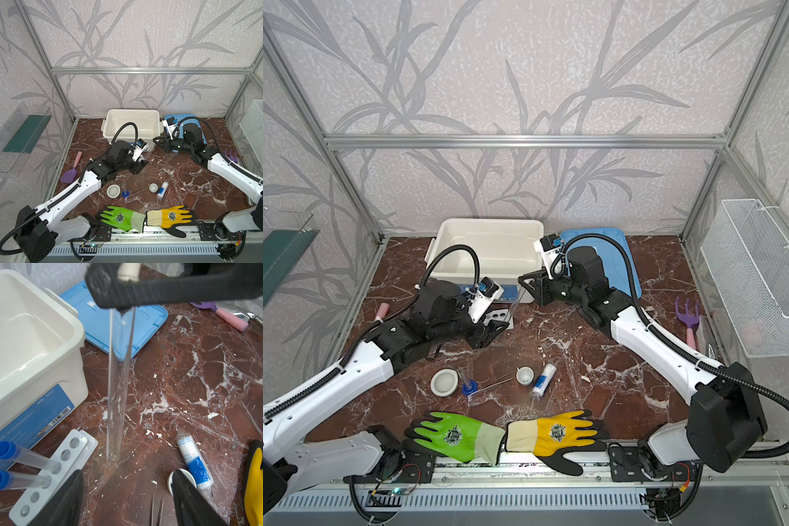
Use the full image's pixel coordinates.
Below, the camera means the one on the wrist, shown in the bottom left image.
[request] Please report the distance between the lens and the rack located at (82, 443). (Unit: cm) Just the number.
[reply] 25.5
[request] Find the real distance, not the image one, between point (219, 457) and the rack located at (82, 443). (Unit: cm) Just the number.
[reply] 27.2
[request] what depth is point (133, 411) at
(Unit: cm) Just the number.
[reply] 33.8
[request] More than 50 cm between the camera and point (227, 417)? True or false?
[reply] false
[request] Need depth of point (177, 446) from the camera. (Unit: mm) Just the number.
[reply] 308
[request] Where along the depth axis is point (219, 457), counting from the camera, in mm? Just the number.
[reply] 303
